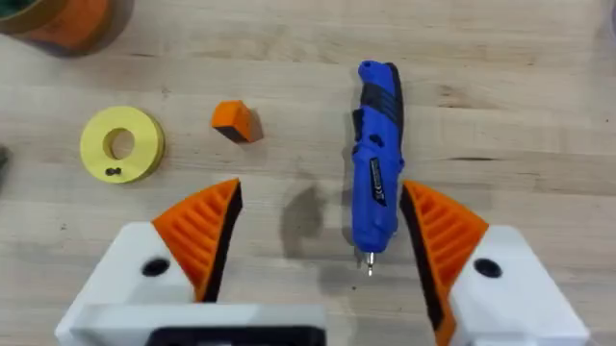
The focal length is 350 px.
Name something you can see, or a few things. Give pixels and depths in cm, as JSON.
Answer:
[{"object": "blue cylindrical screwdriver", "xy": [374, 163], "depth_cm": 35.5}]

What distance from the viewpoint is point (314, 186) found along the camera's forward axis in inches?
15.65

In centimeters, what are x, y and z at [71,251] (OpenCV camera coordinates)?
(-27.1, 9.5, 39.7)

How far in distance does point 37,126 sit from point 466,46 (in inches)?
20.14

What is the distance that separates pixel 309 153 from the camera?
40.2 cm

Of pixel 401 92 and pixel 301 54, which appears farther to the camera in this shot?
pixel 301 54

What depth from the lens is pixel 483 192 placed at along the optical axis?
392 millimetres

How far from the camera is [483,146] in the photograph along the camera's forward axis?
0.397 meters

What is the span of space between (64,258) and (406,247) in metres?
0.384

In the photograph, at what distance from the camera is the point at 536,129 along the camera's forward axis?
1.304 feet

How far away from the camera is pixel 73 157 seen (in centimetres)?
40.9

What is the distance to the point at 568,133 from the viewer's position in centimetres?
39.6

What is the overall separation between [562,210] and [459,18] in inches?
9.69

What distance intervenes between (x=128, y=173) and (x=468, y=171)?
378 mm

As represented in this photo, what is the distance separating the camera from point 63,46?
0.392 meters

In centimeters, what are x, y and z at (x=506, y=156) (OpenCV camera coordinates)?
(21.8, -1.3, 39.5)

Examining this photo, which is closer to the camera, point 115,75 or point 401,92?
point 401,92
